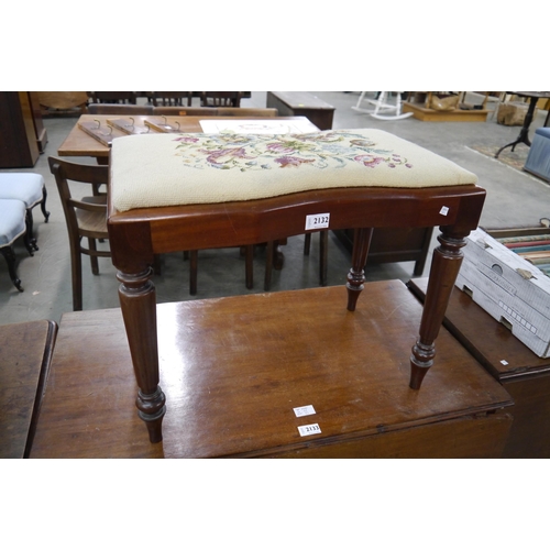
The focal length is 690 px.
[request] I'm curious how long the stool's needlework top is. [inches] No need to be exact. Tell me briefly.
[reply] Best guess, 22 inches.
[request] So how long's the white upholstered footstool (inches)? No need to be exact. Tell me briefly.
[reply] 22 inches.
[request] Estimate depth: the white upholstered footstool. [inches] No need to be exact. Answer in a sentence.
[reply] Its depth is about 39 inches.
